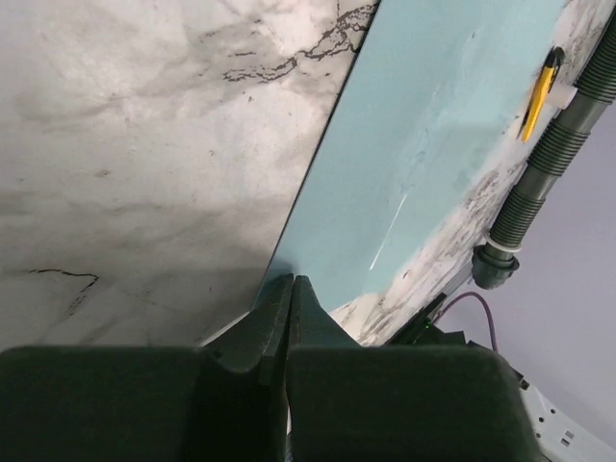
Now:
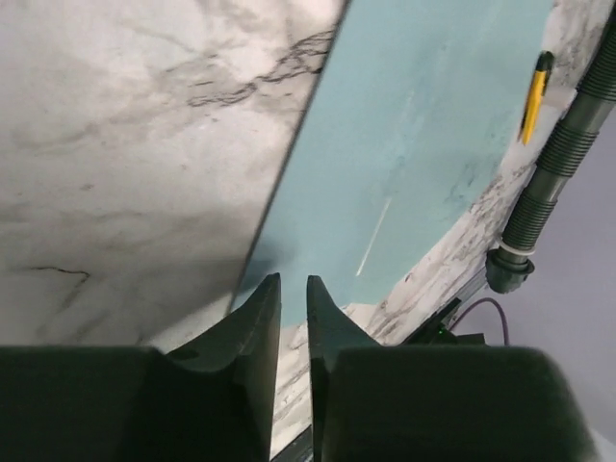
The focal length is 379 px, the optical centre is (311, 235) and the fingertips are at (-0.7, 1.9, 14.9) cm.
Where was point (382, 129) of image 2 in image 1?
[408, 120]
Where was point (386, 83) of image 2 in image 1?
[418, 69]
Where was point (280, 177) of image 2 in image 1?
[309, 168]
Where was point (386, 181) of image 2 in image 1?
[405, 177]
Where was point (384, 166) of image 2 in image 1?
[405, 162]
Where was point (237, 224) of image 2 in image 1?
[259, 220]
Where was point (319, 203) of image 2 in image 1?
[342, 198]
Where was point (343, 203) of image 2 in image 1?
[364, 197]
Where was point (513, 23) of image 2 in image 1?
[536, 15]
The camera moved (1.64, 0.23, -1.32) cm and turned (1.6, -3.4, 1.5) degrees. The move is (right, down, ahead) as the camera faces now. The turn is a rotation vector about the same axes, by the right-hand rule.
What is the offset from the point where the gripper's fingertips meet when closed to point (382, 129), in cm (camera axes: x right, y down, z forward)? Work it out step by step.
Match in image 1: (408, 120)
Lens distortion: small
With the camera's turn undone = (408, 120) rotated by (-1.6, 3.4, -1.5) degrees = (428, 127)
Parallax in x = 428 - 382 = 46 px
Pixels from centre = 428 - 311 = 117 px
Depth = (focal length * move right - pixels from centre * move ahead) / parallax = (379 * 1.64 - 117 * (-1.32)) / 46 = (621.56 - (-154.44)) / 46 = 776 / 46 = 16.9 cm
Right of the camera = (x - centre x) * depth / focal length = (382 - 311) * 16.9 / 379 = 3.2 cm
Down from the camera = (y - centre y) * depth / focal length = (129 - 235) * 16.9 / 379 = -4.7 cm
From the fingertips = (right, down, depth) - fingertips = (3.2, -4.7, 16.9) - (-0.7, 1.9, 14.9) = (3.9, -6.6, 2.0) cm
Would the fingertips close on that exact spot? no
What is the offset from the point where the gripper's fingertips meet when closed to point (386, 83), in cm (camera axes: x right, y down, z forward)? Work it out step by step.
Match in image 1: (418, 69)
Lens distortion: small
With the camera's turn undone = (418, 69) rotated by (-1.6, 3.4, -1.5) degrees = (437, 76)
Parallax in x = 437 - 386 = 51 px
Pixels from centre = 437 - 311 = 126 px
Depth = (focal length * move right - pixels from centre * move ahead) / parallax = (379 * 1.64 - 126 * (-1.32)) / 51 = (621.56 - (-166.32)) / 51 = 787.88 / 51 = 15.4 cm
Right of the camera = (x - centre x) * depth / focal length = (386 - 311) * 15.4 / 379 = 3.0 cm
Down from the camera = (y - centre y) * depth / focal length = (83 - 235) * 15.4 / 379 = -6.2 cm
From the fingertips = (right, down, depth) - fingertips = (3.0, -6.2, 15.4) - (-0.7, 1.9, 14.9) = (3.7, -8.1, 0.5) cm
Would the fingertips close on that exact spot? no
